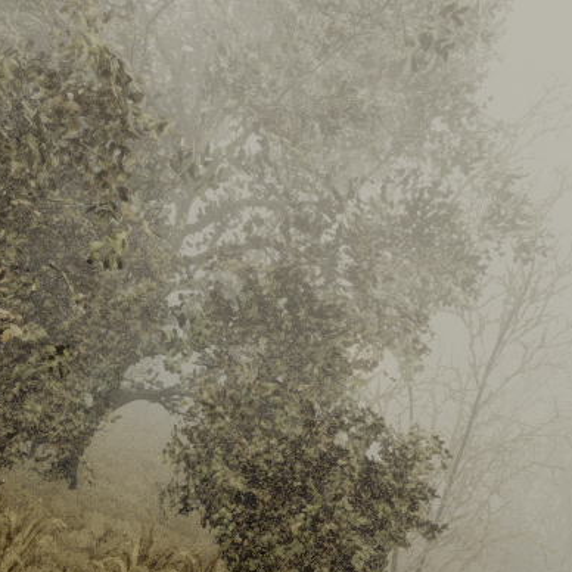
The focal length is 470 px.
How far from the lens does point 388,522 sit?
6.22 meters

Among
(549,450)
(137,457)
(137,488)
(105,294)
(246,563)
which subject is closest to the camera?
(246,563)

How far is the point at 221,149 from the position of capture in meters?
11.5

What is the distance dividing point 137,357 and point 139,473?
513cm

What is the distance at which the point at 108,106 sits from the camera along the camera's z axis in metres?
5.10

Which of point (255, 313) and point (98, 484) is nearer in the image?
point (255, 313)

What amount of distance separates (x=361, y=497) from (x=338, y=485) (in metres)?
0.43

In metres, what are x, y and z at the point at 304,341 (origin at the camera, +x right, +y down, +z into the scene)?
(0.31, 1.10, 9.03)

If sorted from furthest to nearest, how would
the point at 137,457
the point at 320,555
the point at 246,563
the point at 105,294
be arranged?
1. the point at 137,457
2. the point at 105,294
3. the point at 320,555
4. the point at 246,563

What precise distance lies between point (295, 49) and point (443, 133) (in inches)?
138

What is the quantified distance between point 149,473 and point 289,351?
28.2ft

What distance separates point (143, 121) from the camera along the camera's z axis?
487cm

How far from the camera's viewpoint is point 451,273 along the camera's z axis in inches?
452

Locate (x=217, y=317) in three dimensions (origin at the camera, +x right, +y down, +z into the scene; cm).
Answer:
(-124, 60, 826)

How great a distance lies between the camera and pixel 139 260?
8.42 m

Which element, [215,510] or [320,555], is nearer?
[320,555]

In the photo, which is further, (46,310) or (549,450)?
(549,450)

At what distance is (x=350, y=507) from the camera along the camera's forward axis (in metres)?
6.36

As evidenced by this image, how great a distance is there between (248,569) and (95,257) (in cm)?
527

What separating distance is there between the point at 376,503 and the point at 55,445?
20.8 feet

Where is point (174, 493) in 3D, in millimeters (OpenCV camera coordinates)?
(-2271, 4234, 8917)

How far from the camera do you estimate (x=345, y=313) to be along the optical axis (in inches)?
369
